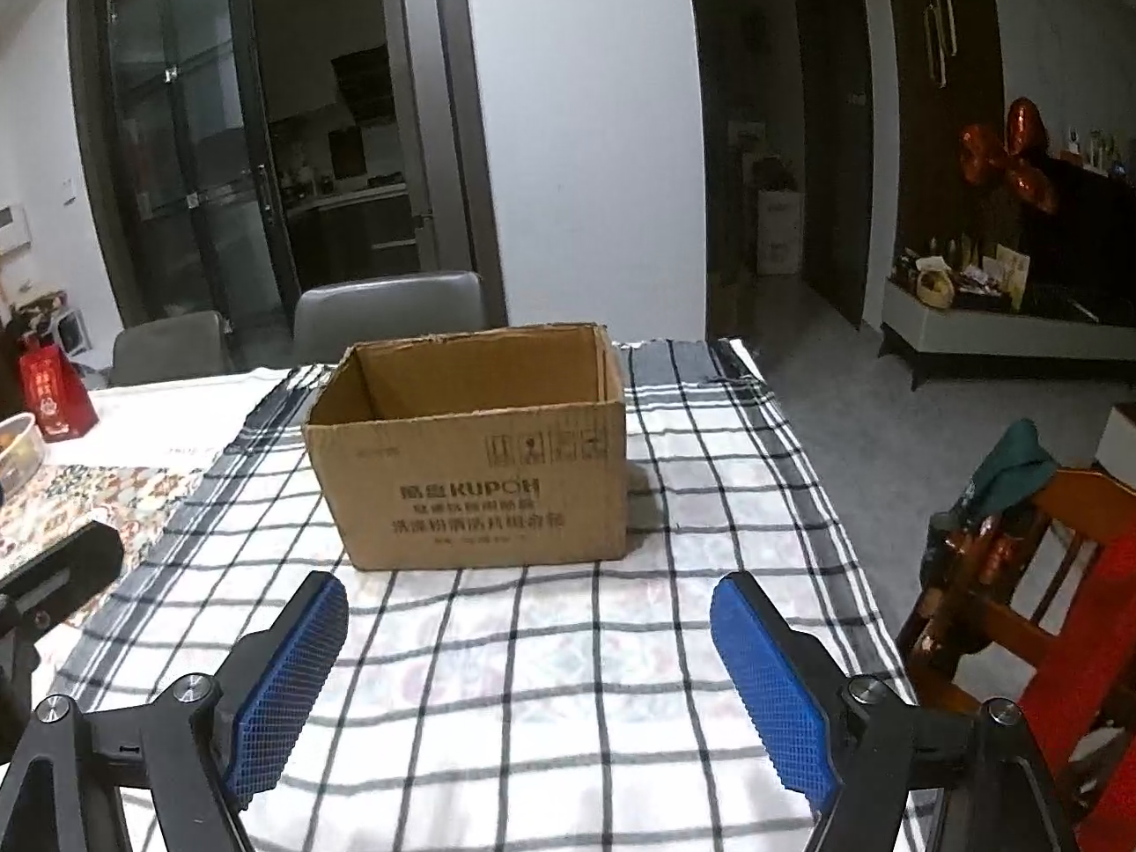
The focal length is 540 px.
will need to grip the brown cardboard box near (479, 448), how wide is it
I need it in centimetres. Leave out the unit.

23.1

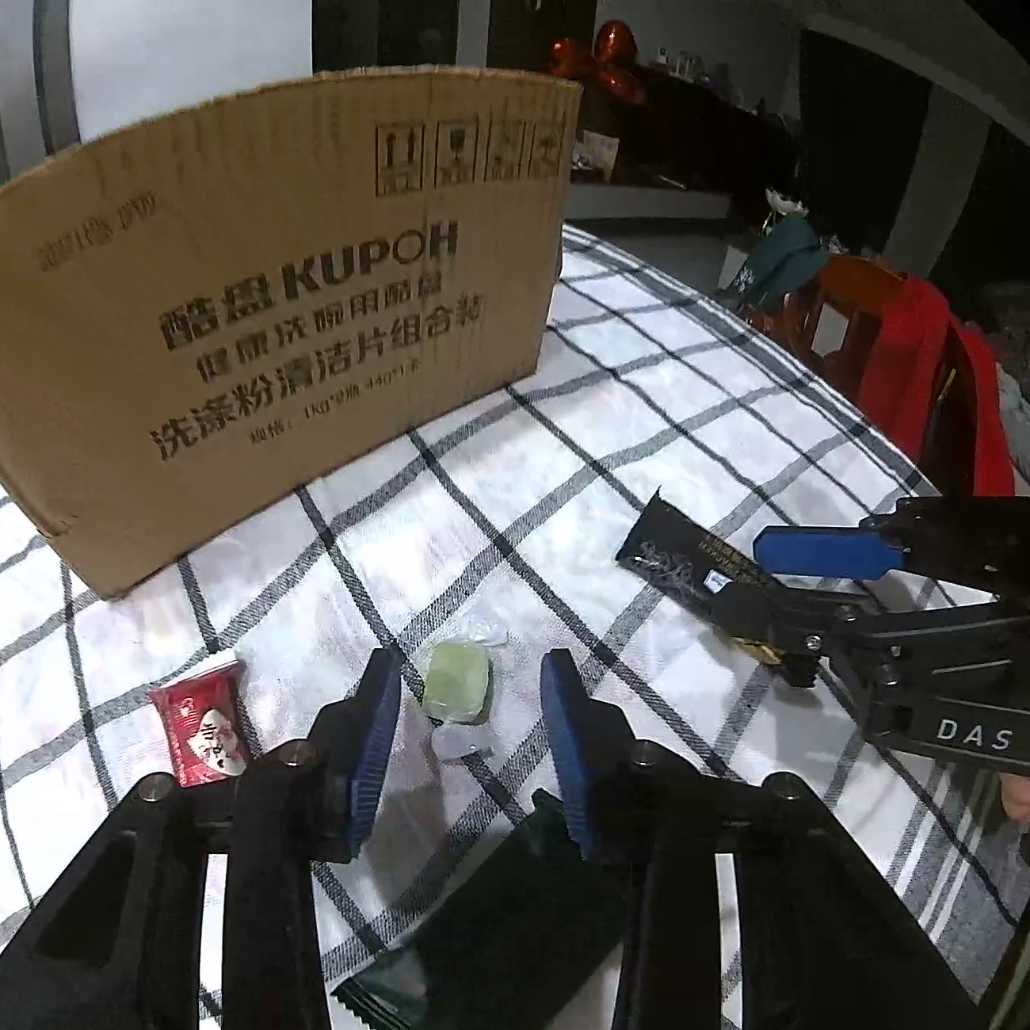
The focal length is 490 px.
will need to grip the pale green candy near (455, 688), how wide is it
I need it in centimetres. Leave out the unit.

1.9

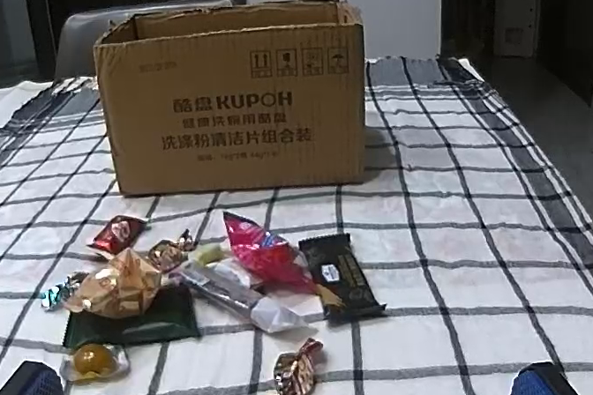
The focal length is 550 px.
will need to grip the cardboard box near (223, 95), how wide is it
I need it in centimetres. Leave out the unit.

23.3

